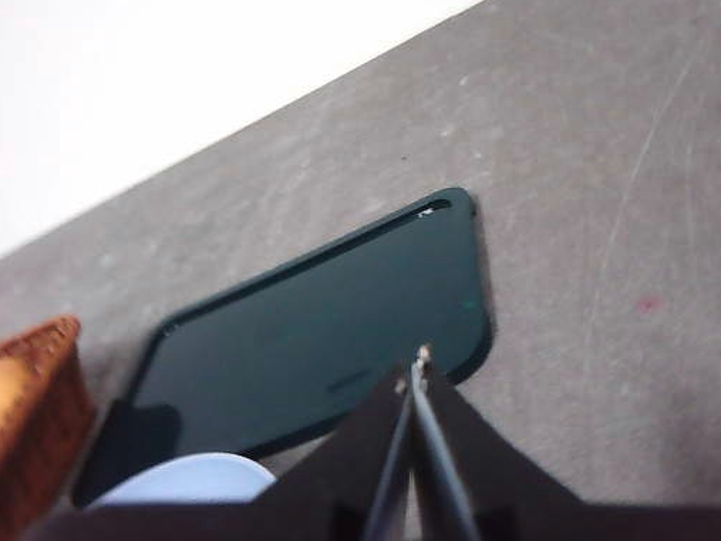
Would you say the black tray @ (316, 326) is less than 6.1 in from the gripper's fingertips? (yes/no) No.
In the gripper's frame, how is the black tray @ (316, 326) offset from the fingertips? 2.3 in to the left / 4.2 in down / 9.3 in forward.
